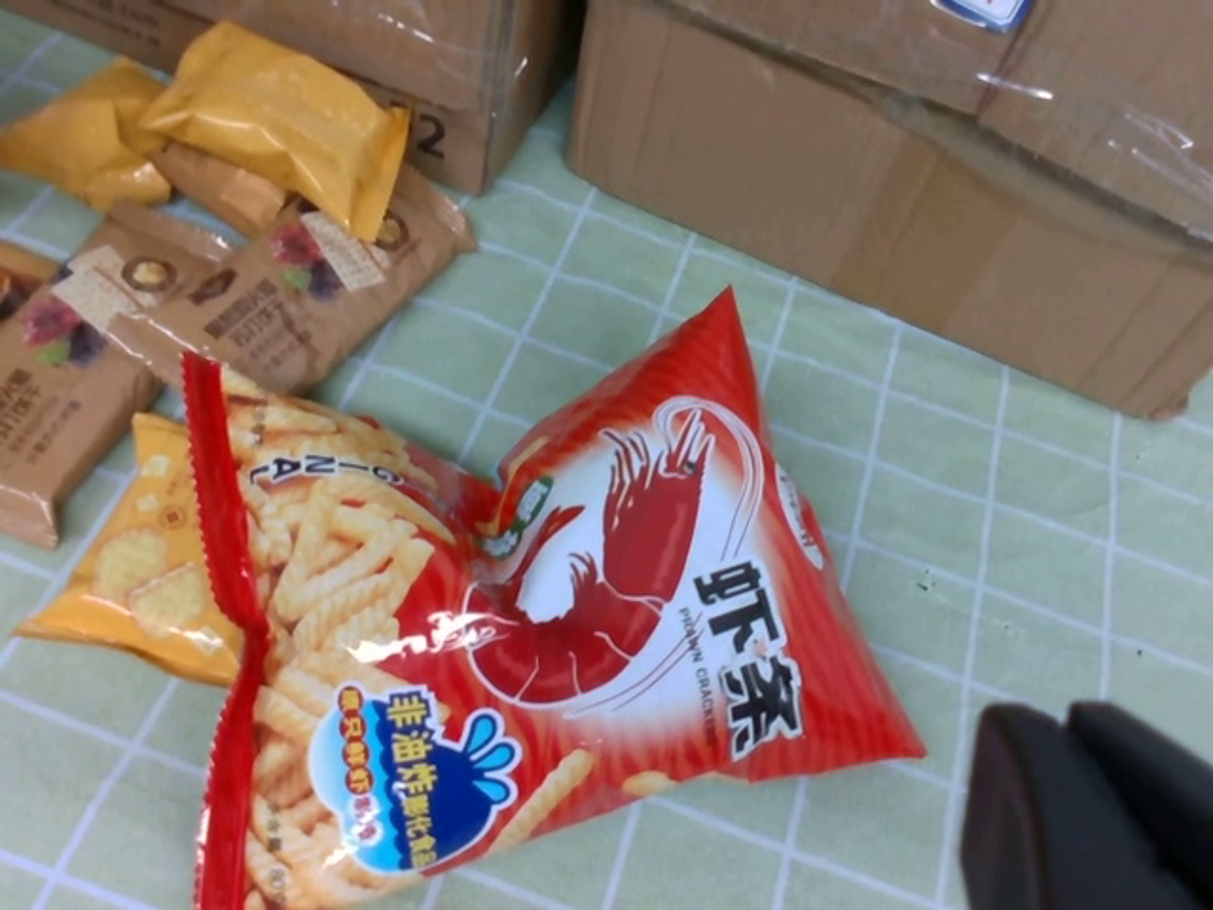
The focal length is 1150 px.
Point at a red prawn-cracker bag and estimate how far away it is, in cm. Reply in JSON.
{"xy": [486, 664], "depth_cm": 29.7}
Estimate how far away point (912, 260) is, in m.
0.477
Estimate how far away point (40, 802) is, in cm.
33.0
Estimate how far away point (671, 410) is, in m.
0.352
